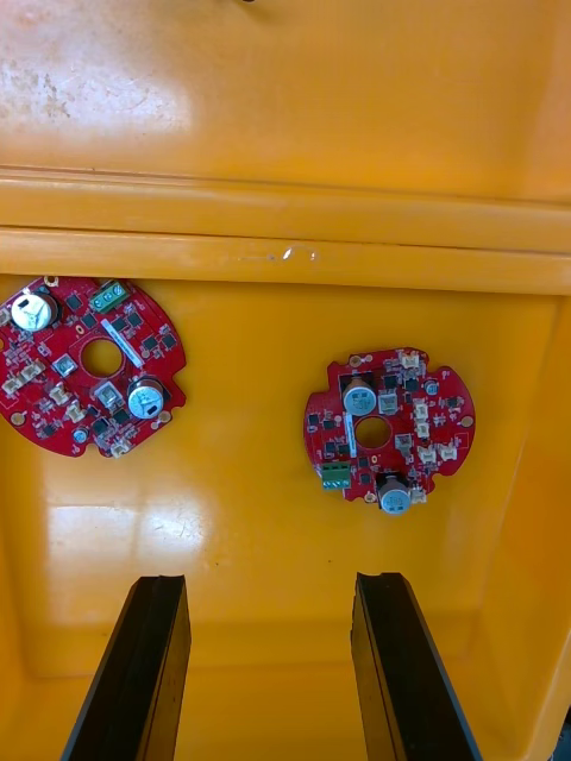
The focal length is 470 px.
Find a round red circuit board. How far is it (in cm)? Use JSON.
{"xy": [425, 423], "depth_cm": 24.4}
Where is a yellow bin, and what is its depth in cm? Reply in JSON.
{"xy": [280, 194], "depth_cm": 15.6}
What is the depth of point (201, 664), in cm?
31.0
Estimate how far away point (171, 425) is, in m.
0.25
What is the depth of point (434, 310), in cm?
24.0
